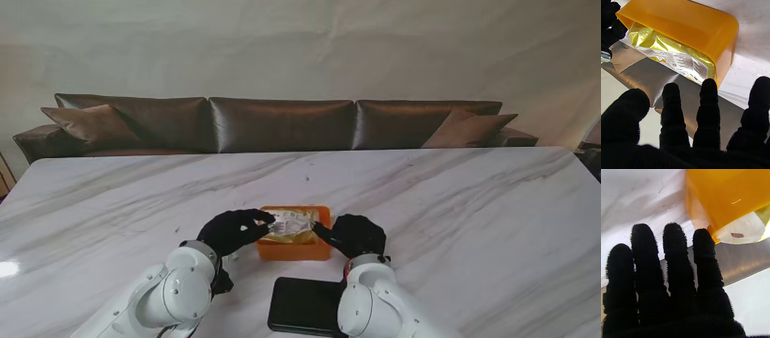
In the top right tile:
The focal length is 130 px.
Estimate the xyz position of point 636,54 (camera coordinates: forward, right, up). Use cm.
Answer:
(68.7, -23.9, 14.8)

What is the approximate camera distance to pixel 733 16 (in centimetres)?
14.0

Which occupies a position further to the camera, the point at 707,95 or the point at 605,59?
the point at 605,59

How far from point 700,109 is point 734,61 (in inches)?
5.56

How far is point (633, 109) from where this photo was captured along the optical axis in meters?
0.08

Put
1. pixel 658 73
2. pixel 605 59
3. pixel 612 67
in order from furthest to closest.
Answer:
pixel 612 67, pixel 658 73, pixel 605 59

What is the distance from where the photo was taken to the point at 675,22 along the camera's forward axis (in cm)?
15.0

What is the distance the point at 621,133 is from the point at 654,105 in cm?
48.3

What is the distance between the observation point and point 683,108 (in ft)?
1.64

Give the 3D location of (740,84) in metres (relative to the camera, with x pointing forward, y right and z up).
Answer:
(0.281, 0.128, 0.000)

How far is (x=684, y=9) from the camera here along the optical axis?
0.510ft

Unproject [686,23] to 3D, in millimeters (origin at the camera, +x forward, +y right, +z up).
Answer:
(145, 2, 68)

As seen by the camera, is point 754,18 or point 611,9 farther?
point 611,9

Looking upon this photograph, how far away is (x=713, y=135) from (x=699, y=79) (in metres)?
0.10

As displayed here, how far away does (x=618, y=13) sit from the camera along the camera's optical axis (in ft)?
0.59

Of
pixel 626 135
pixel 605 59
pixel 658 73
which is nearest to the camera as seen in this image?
pixel 626 135

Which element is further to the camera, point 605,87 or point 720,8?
point 605,87

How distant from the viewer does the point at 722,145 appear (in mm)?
409

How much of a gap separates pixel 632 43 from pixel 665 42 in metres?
0.06

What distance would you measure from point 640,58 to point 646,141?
39.1 centimetres

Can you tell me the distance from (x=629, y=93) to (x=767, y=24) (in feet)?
0.47

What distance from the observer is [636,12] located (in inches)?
6.71

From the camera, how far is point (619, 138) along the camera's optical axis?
2.54 inches
